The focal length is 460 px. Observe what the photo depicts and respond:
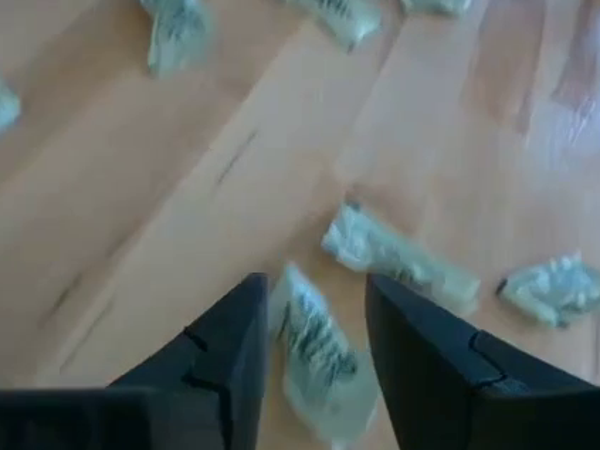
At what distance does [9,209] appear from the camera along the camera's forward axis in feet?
0.46

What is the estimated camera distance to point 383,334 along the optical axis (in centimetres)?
9.9

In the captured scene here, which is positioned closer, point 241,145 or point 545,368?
point 545,368

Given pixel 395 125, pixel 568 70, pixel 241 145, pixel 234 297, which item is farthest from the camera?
pixel 568 70

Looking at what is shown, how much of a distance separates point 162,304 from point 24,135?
7.5 centimetres

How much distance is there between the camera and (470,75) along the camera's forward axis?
0.854 feet

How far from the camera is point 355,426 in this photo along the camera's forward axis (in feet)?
0.46

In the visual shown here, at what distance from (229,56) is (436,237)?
0.392ft

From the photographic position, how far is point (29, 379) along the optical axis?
0.12 meters

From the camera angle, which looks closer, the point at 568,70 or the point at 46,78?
the point at 46,78

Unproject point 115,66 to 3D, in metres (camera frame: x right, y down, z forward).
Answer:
(-0.073, -0.063, 0.179)

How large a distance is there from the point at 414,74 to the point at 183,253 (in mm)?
160

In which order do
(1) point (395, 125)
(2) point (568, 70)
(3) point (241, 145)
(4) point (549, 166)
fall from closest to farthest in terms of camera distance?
(3) point (241, 145)
(1) point (395, 125)
(4) point (549, 166)
(2) point (568, 70)

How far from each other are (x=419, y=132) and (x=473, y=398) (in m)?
0.18

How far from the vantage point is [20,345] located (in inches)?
4.89

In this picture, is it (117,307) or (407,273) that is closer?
(117,307)

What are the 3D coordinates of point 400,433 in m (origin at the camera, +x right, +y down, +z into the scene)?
(0.019, 0.040, 0.090)

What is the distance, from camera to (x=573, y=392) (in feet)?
0.15

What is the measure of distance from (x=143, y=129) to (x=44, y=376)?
0.09 m

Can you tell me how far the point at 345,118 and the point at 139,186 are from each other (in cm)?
9.8

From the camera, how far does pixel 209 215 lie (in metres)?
0.16

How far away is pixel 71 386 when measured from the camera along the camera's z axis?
0.415ft

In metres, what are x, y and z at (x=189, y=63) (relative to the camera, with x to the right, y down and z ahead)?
(-0.047, -0.068, 0.193)
